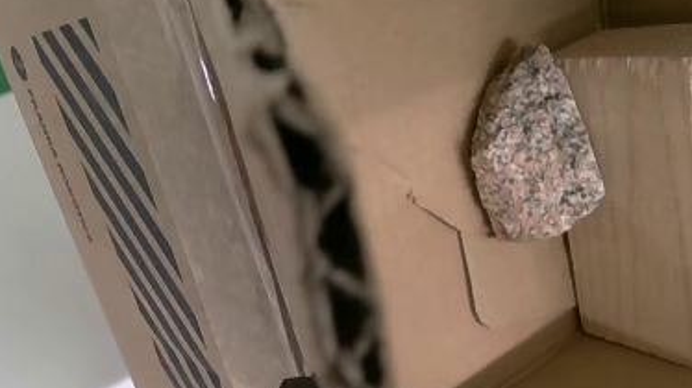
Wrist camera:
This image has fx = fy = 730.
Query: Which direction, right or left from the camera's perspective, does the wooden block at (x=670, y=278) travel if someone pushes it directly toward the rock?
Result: Left
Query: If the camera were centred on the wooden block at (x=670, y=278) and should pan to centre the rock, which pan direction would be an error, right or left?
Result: Right
